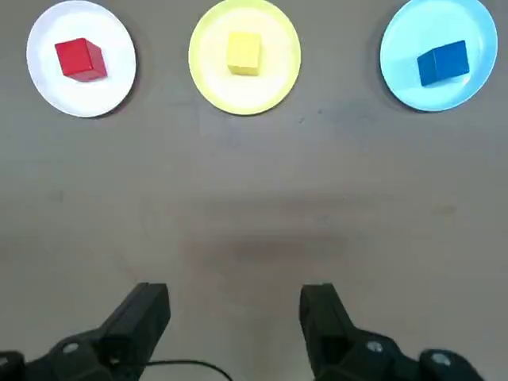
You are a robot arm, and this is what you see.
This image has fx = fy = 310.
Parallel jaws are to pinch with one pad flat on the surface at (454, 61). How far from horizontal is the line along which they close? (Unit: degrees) 86
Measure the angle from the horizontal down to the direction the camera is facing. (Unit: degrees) 81
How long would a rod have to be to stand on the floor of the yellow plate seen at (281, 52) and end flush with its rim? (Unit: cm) 1.2
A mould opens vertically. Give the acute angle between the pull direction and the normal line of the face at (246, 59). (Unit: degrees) 6
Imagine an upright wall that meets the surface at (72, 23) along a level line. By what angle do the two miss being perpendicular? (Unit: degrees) 5
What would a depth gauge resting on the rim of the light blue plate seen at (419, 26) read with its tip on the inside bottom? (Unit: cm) 1.4
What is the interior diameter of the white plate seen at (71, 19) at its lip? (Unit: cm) 16.8
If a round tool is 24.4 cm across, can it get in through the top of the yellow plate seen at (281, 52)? no
